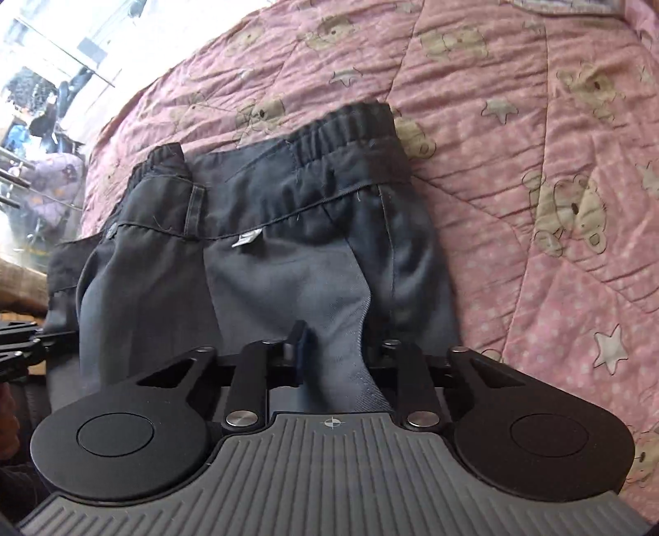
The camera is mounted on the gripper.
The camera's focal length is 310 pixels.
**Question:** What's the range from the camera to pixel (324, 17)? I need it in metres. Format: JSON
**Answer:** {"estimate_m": 0.262}

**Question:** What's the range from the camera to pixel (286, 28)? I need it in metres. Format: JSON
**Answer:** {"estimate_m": 0.279}

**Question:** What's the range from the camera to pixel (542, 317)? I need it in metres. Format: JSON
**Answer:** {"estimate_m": 0.139}

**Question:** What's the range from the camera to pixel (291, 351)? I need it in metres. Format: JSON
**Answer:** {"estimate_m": 0.095}

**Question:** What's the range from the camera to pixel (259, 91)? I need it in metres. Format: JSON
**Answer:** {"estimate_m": 0.260}

